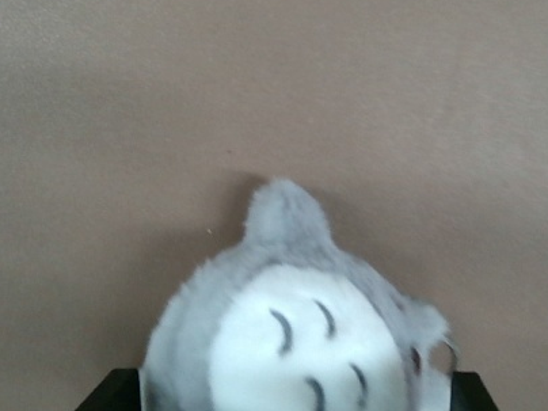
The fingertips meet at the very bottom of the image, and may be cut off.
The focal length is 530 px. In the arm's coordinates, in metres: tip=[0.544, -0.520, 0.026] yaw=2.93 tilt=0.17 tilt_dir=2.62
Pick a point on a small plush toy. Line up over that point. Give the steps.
Small plush toy: pixel (292, 385)
Where the gripper would land: (295, 401)
Gap right in the picture ≈ -0.003 m
Gap up in the picture ≈ 0.019 m
Picture right, in the arm's axes = (cos(yaw), sin(yaw)) = (cos(2.93), sin(2.93)) = (-0.978, 0.210)
Picture up, in the arm's axes = (-sin(yaw), cos(yaw)) = (-0.210, -0.978)
Move = gap right × picture right + gap up × picture up = -0.003 × (-0.978, 0.210) + 0.019 × (-0.210, -0.978) = (-0.001, -0.019) m
Target = tip + move = (0.544, -0.520) + (-0.001, -0.019) = (0.543, -0.539) m
Distance to move = √((-0.001)² + (-0.019)²) = 0.019 m
Lined up already (within 0.02 m)? 0.019 < 0.02, so yes
